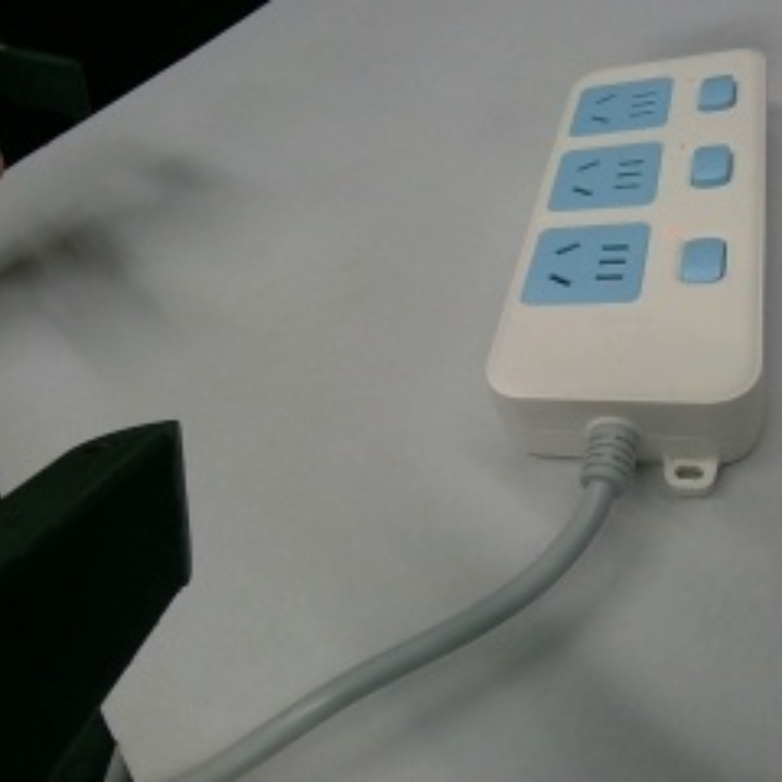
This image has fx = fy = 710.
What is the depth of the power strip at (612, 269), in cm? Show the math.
Actual size ≈ 6.9 cm
Opposite edges: (515, 267), (759, 272)
Apparent size = √((759 − 515)² + (272 − 267)²) = 244 px
Depth = focal length × actual size ÷ apparent size = 710 × 6.9 ÷ 244 = 20.1 cm
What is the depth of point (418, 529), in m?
0.205
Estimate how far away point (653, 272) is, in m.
0.198
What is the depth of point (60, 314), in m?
0.355
